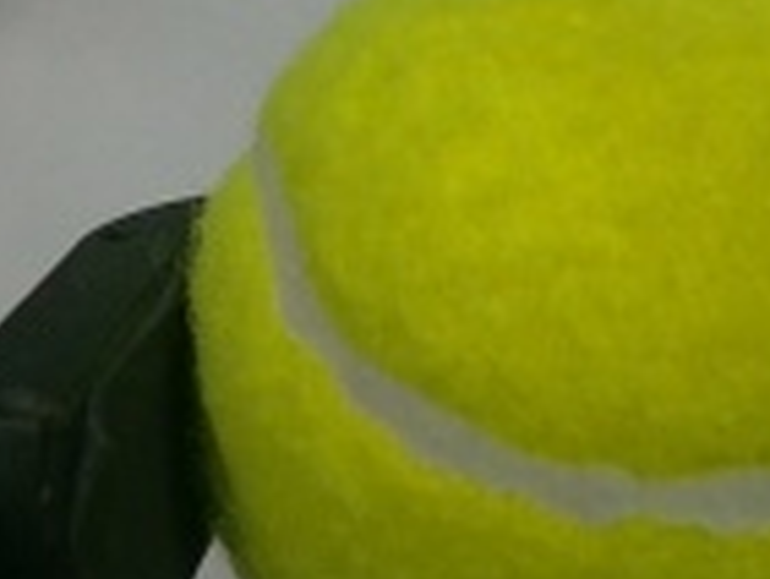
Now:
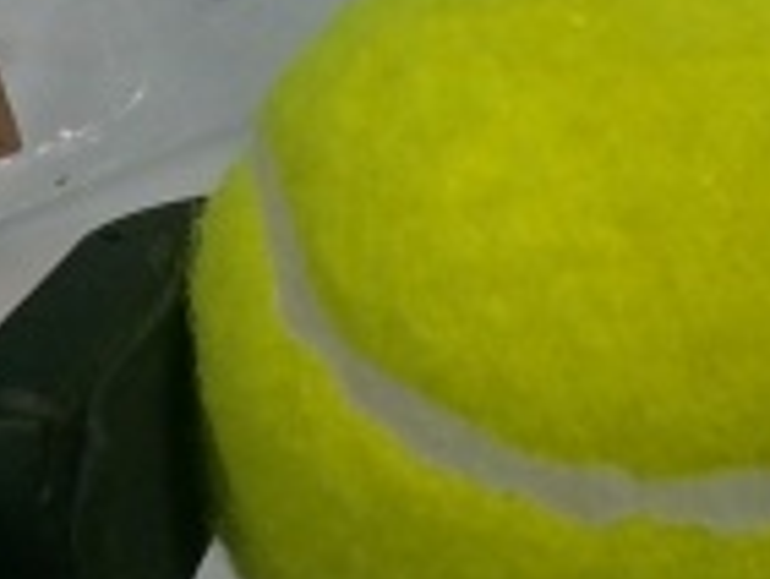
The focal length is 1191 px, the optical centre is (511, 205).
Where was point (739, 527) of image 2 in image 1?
moved
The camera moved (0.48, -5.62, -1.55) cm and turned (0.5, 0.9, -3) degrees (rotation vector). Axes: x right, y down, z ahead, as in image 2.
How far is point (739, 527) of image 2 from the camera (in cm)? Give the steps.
Match in image 1: it moved, so can't triangulate
Depth ≈ 6.6 cm
